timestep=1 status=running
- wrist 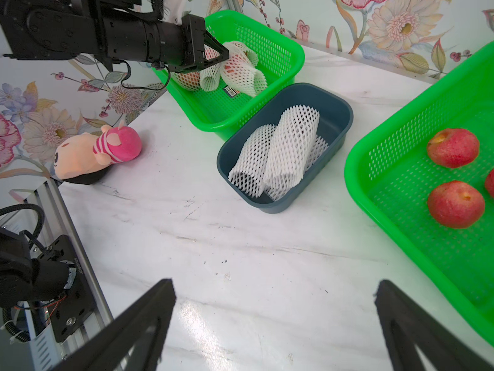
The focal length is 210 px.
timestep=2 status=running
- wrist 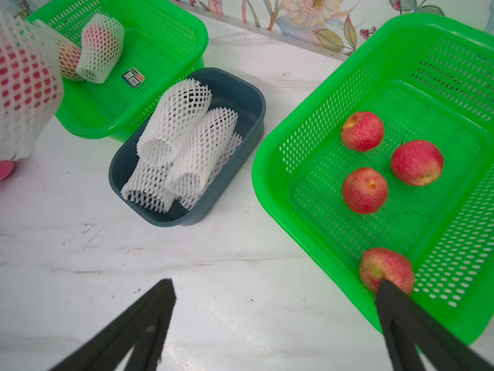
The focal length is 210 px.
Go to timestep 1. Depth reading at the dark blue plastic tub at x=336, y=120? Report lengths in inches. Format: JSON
{"estimate_in": 16.4}
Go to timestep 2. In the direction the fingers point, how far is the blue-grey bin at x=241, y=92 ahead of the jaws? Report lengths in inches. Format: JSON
{"estimate_in": 12.8}
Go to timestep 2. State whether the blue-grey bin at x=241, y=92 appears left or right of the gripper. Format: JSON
{"estimate": "left"}
